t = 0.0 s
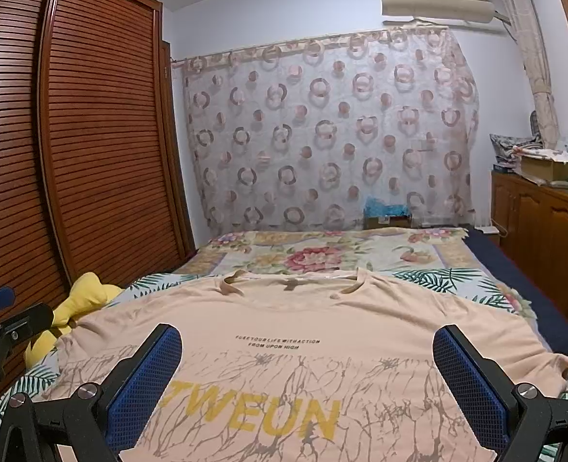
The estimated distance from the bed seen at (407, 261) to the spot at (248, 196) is 1429 millimeters.
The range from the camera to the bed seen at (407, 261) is 1104 millimeters.
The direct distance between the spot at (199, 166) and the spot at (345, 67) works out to 1316 millimeters.
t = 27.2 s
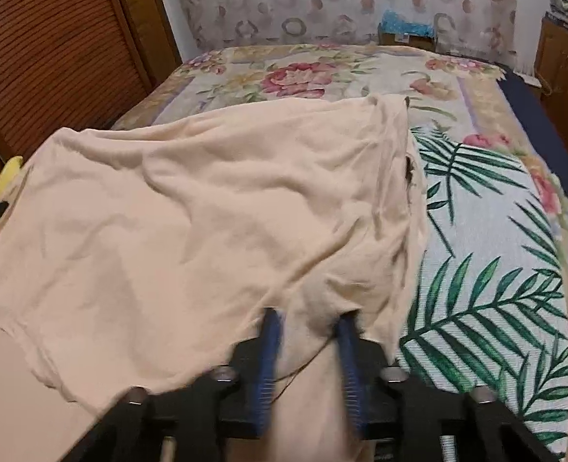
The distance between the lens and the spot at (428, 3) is 1181 millimeters.
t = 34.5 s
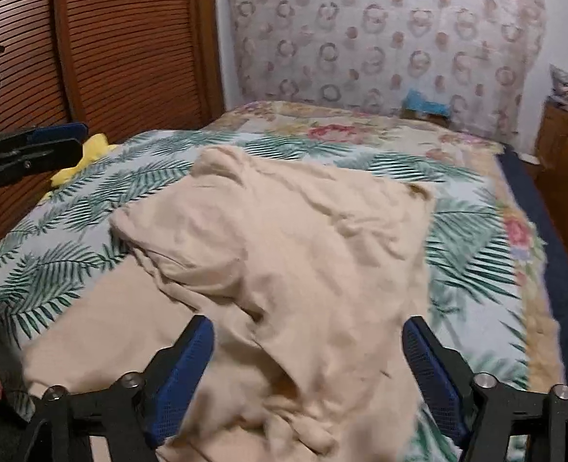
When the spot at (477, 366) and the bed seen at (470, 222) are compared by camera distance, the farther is the bed seen at (470, 222).
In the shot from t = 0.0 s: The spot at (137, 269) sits 1112 millimeters from the camera.
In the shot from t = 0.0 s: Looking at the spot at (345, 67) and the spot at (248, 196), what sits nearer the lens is the spot at (345, 67).
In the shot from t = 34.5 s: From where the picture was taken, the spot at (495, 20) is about 1136 millimeters away.
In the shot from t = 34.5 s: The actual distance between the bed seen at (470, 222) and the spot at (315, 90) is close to 1990 millimeters.
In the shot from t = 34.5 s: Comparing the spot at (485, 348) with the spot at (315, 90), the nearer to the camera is the spot at (485, 348).
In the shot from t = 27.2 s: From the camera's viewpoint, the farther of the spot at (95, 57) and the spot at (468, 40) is the spot at (468, 40).
